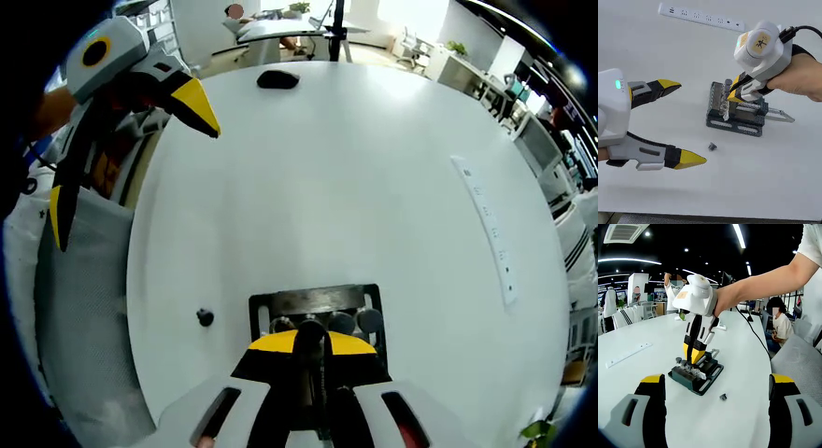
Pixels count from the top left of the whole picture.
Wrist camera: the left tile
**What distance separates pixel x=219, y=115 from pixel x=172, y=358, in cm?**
41.6cm

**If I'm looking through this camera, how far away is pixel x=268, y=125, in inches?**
11.5in

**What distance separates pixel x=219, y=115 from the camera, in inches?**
12.1in

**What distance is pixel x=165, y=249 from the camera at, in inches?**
8.4in

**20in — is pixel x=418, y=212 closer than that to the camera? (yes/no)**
yes

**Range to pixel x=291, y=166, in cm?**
26.0cm

